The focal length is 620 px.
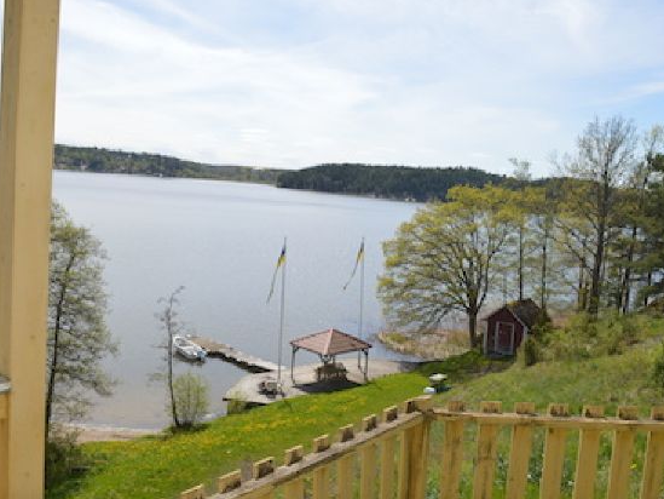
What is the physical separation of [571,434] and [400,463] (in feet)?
13.1

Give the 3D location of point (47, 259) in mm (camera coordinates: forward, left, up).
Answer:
(2237, 1034, -38)

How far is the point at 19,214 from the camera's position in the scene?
2122 mm

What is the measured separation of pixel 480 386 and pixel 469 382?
17.5 ft

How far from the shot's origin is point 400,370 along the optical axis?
2811 cm

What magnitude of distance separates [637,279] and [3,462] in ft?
102

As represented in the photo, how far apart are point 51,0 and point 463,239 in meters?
28.2

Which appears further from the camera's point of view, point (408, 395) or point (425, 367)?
point (425, 367)

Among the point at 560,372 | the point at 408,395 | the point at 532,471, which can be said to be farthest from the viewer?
the point at 408,395

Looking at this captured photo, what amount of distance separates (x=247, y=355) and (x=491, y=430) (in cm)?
2863

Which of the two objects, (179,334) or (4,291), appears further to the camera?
(179,334)

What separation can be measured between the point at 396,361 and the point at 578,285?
31.0ft

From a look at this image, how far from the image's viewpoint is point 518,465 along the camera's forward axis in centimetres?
378

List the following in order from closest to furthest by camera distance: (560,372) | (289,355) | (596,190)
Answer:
(560,372), (596,190), (289,355)

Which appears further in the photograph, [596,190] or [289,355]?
[289,355]

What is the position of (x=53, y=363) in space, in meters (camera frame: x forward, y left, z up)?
(16.83, 7.61, -3.13)

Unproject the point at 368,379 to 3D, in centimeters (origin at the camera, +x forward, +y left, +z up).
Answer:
(2655, -154, -553)

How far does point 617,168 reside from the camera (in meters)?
27.0

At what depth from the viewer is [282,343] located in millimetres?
33447

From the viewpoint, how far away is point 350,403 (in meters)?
21.0

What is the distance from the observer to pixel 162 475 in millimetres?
13977

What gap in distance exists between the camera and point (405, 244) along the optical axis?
29.2 m

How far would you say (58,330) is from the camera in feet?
55.2
